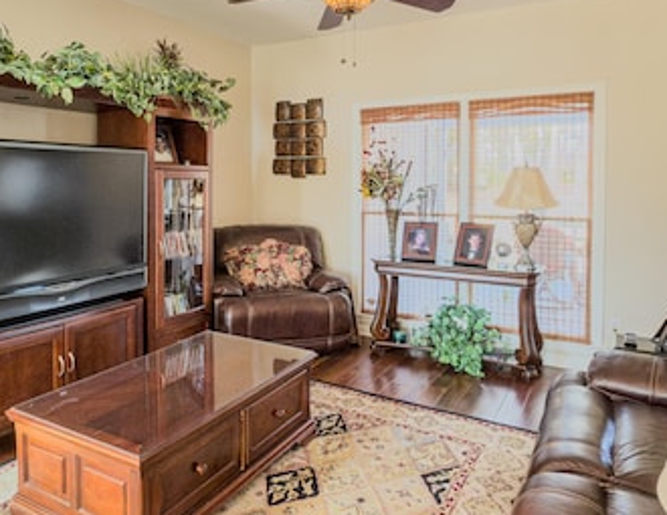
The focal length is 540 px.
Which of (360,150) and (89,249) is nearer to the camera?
(89,249)

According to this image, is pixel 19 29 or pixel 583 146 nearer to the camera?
pixel 19 29

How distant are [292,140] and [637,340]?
3299 mm

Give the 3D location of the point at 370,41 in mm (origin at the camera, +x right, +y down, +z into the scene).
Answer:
(325, -1965, 4708)

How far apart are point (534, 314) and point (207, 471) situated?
108 inches

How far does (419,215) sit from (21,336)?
313 cm

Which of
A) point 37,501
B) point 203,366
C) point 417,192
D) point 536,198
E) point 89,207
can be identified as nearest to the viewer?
point 37,501

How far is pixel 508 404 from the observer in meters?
3.61

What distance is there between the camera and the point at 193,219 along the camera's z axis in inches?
162

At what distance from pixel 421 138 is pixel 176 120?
6.74ft

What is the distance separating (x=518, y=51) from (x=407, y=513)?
340cm

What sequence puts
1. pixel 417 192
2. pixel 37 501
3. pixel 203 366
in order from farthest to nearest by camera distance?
pixel 417 192 → pixel 203 366 → pixel 37 501

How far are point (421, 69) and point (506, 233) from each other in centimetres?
155

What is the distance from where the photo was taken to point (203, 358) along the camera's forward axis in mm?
2867

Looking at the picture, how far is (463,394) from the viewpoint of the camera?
3.76 meters

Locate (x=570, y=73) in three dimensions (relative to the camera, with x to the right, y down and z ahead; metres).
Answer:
(1.76, -1.40, 4.03)

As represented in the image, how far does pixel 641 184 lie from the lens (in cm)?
393

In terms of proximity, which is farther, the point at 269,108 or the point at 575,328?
the point at 269,108

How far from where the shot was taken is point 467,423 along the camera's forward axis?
332cm

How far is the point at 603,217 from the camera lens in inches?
161

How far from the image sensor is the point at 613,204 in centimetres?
404

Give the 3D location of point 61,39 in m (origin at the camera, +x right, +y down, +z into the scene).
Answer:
(-1.86, -1.50, 3.46)

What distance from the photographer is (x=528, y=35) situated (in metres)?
4.13
